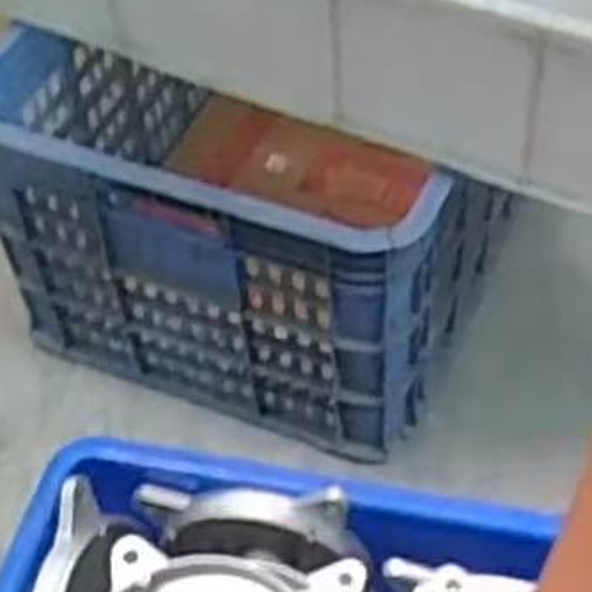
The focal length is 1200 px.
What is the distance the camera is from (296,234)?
37.12 inches

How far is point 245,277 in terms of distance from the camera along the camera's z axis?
3.375 feet

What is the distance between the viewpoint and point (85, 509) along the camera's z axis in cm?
78.6

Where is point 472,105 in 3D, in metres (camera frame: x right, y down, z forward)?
(0.137, -0.148, 0.919)

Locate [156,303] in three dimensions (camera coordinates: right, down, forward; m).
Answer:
(-0.126, 0.007, 1.123)

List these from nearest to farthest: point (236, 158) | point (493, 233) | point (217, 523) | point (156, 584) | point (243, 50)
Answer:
point (156, 584), point (217, 523), point (243, 50), point (493, 233), point (236, 158)

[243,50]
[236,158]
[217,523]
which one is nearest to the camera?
[217,523]

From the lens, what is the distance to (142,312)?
3.778 feet

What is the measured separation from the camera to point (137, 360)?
1231mm

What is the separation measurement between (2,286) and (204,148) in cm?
29.0

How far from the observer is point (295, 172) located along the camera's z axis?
1470 mm

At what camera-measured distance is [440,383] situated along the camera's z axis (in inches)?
47.51

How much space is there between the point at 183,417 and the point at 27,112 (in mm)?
337

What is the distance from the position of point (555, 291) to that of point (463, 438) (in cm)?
23.0

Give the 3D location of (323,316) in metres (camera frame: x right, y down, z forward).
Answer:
(0.024, 0.017, 1.034)

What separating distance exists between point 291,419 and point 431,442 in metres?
0.14

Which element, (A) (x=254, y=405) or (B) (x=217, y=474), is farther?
(A) (x=254, y=405)

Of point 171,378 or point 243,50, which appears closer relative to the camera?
point 243,50

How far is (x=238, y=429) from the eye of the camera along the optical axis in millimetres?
1219

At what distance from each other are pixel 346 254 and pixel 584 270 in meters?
0.47

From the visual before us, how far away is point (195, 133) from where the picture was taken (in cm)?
145.1

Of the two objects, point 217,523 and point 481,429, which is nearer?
point 217,523

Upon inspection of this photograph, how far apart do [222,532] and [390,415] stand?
14.17 inches
